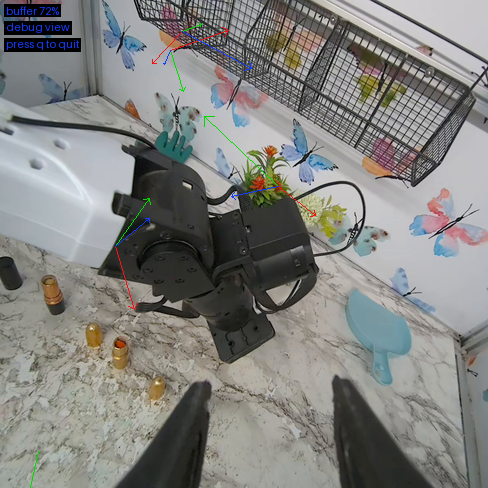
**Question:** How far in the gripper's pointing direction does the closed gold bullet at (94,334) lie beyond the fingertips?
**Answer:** 20.4 cm.

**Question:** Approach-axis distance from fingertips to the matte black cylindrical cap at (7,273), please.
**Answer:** 23.8 cm.

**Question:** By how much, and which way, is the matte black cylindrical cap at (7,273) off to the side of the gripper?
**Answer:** 33.8 cm to the left.

